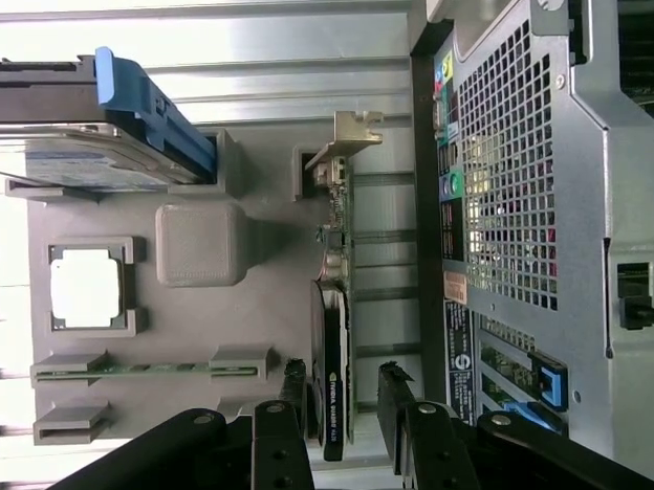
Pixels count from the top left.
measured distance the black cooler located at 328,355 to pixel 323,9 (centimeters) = 23.0
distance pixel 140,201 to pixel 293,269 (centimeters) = 11.2
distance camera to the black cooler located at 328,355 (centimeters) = 20.5
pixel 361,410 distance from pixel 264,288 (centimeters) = 11.0
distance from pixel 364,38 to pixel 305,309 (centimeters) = 19.1
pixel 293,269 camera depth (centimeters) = 28.3
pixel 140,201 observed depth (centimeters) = 27.5
